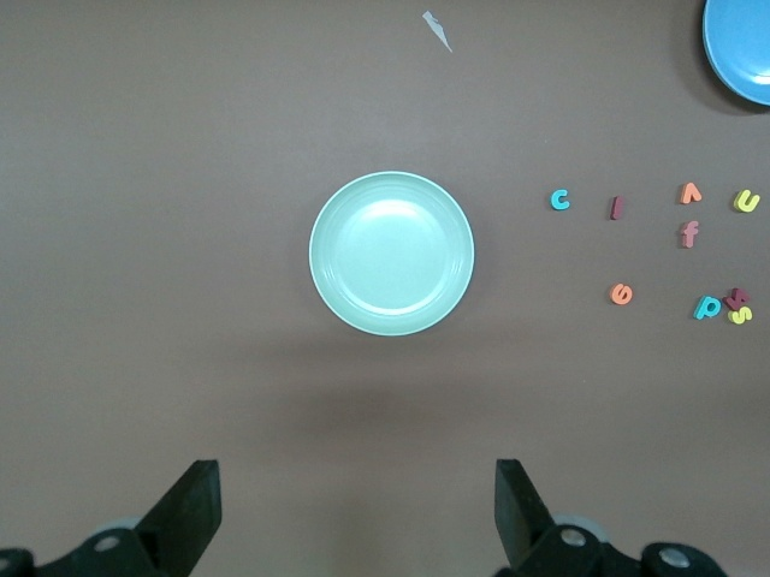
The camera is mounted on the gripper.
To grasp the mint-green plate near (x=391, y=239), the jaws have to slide right.
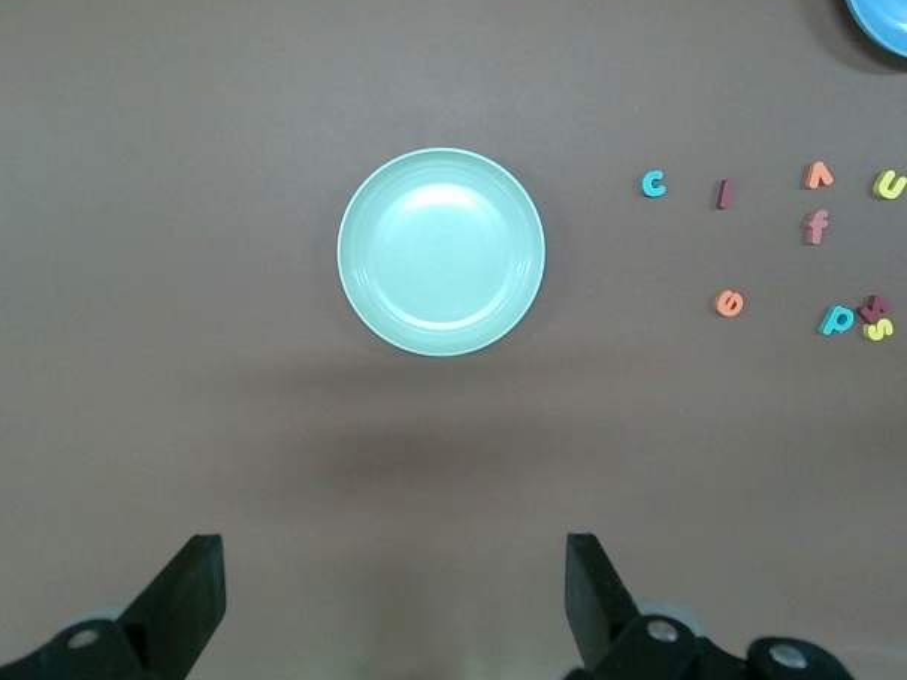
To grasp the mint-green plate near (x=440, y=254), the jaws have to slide right.
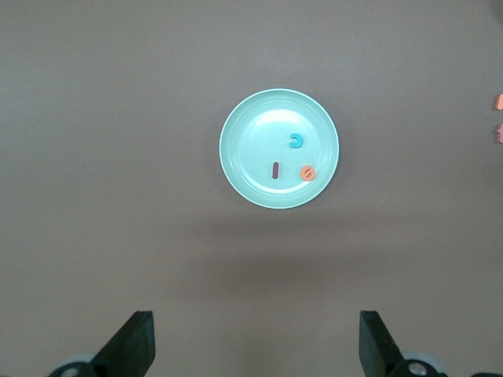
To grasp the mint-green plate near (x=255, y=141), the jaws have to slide left.
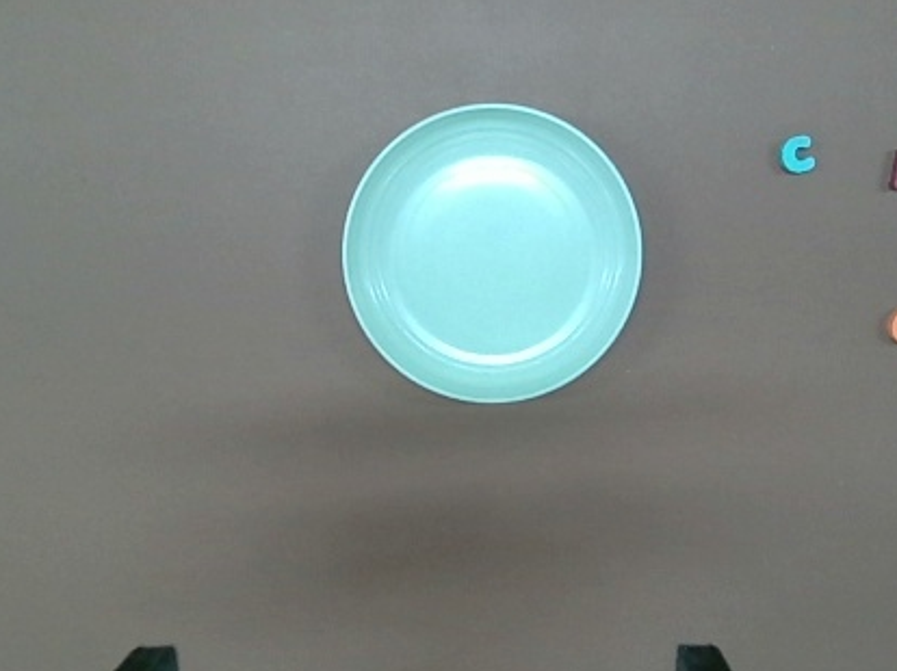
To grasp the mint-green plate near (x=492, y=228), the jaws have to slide right.
